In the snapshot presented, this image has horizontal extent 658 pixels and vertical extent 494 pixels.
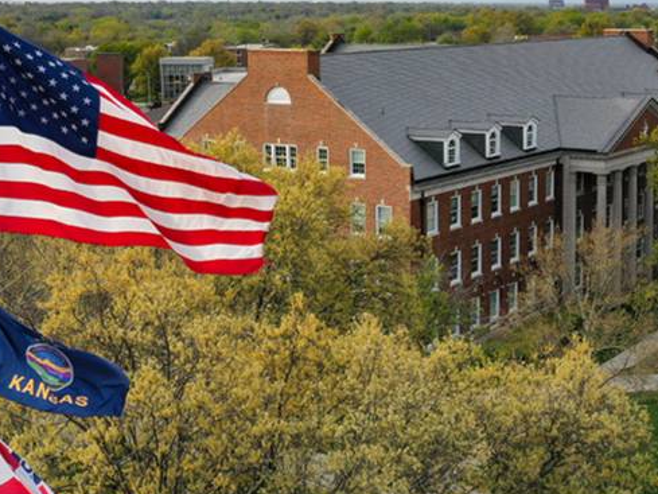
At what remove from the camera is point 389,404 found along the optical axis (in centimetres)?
2226

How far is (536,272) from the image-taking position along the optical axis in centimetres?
6059

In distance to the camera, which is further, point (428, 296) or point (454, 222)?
point (454, 222)

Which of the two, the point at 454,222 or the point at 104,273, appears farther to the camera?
the point at 454,222

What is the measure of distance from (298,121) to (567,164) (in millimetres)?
16711

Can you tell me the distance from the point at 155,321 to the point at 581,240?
3771 centimetres

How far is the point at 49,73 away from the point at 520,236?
162 feet

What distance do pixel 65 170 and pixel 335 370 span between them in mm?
10611

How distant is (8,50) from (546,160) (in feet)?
169

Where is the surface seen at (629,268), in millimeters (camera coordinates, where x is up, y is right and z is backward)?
(-1224, 17045, -67618)

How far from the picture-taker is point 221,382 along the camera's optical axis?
71.7 ft

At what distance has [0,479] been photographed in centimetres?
1565

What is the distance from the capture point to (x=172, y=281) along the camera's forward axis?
26558 mm

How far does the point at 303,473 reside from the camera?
72.1 feet

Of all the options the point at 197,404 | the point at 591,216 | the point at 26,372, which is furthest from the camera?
the point at 591,216

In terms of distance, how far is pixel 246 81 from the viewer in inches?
2282

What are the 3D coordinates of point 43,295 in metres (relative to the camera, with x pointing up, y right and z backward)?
(-1.70, -10.04, -42.47)

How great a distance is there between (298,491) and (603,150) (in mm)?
45689

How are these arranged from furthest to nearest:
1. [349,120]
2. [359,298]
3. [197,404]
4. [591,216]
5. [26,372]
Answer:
[591,216]
[349,120]
[359,298]
[197,404]
[26,372]

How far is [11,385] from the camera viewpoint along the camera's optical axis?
1514 centimetres

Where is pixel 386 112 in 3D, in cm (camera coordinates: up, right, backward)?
(654, 281, -5785)

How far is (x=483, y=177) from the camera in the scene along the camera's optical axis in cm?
5887

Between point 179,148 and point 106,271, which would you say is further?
point 106,271
